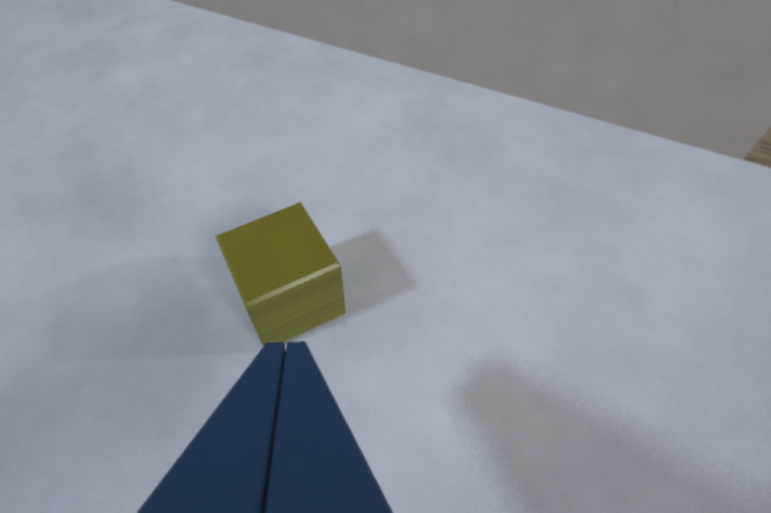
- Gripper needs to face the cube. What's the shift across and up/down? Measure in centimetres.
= left: 0.5, up: 0.0
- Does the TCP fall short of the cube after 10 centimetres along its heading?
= No
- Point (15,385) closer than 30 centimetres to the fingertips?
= Yes
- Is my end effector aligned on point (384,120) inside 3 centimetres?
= No
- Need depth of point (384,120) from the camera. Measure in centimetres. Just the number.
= 28.2
